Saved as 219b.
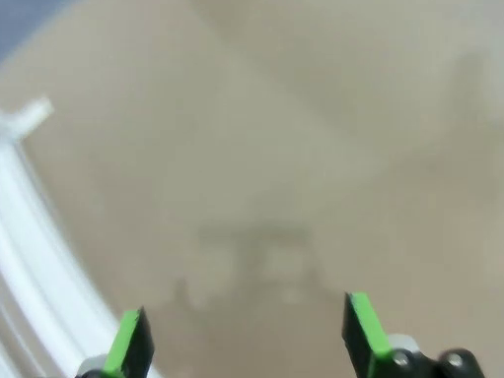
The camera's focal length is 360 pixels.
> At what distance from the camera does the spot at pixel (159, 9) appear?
30.2 centimeters.
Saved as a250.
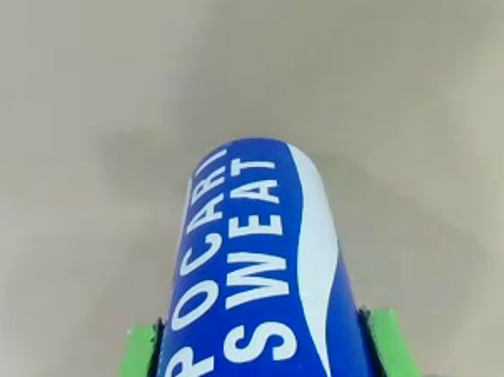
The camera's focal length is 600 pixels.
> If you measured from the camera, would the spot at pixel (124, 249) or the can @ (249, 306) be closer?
The can @ (249, 306).
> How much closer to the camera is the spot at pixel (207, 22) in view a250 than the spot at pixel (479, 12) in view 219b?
7.6 centimeters.
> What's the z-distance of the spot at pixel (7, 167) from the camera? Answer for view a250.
24.8 centimeters.
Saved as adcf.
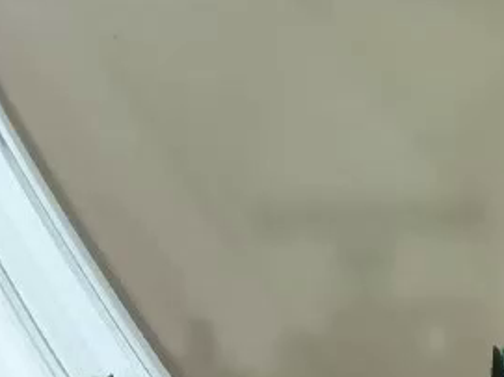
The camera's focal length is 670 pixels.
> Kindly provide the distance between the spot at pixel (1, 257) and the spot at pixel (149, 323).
7.0 centimeters.
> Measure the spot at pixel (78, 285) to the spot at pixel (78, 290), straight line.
0.2 centimeters.
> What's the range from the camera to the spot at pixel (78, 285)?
25.5 centimeters.
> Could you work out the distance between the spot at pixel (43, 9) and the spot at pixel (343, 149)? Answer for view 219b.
34.9 centimeters.
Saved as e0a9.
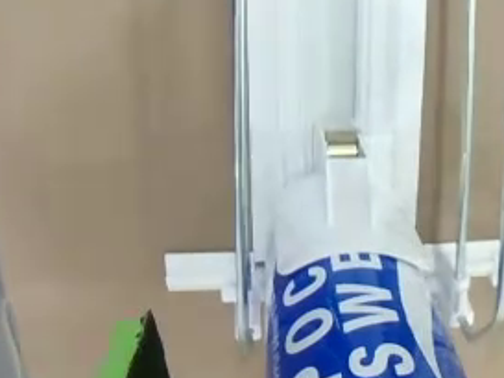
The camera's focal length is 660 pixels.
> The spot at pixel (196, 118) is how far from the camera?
25.1 centimeters.
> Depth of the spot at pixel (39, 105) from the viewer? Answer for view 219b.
28.4 centimeters.
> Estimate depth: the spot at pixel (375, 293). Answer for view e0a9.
16.6 centimeters.
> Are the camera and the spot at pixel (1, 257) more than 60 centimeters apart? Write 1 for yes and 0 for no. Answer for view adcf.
0
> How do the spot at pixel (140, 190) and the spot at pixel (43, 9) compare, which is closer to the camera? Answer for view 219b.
The spot at pixel (140, 190).
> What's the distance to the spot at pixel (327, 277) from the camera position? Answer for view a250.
13.7 centimeters.
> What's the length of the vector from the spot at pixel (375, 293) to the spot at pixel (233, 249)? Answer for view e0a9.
11.2 centimeters.
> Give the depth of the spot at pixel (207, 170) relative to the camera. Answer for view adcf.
25.6 centimeters.
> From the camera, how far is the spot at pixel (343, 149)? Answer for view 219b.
27.2 centimeters.
